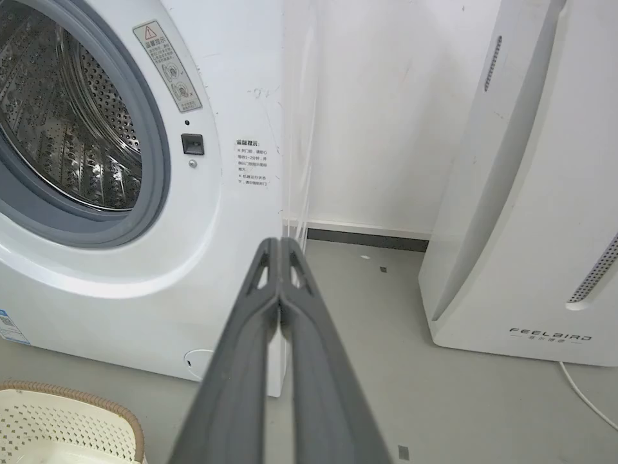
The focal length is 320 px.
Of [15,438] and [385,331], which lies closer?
[15,438]

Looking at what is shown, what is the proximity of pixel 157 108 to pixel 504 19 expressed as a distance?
510 mm

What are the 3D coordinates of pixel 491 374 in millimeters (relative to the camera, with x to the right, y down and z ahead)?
(365, 288, 672)

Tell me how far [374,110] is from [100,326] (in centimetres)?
72.5

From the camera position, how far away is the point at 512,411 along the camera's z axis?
612 millimetres

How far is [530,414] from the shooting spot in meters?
0.609

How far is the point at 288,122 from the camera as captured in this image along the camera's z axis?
298 millimetres

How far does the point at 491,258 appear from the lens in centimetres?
53.6

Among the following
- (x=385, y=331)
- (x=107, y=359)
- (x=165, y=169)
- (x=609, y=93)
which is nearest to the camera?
(x=165, y=169)

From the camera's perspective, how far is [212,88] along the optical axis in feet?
0.883

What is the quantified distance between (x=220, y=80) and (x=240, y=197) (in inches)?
4.52

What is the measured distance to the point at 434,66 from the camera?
697 millimetres

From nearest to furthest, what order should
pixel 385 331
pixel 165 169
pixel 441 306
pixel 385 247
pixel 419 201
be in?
1. pixel 165 169
2. pixel 441 306
3. pixel 385 331
4. pixel 419 201
5. pixel 385 247

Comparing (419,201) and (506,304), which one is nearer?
(506,304)

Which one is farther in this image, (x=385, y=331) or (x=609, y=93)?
(x=385, y=331)

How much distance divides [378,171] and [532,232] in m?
0.407

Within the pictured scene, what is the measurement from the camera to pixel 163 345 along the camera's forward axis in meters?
0.516

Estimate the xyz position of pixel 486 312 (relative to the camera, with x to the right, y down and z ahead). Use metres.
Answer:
(0.323, 0.147, 0.614)

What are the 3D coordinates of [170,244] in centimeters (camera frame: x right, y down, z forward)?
(-18.6, 1.7, 40.7)

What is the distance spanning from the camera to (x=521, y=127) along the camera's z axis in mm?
456

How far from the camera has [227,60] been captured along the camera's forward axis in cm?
25.6

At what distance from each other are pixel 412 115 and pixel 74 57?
72.5 cm

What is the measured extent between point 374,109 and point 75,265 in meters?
0.688
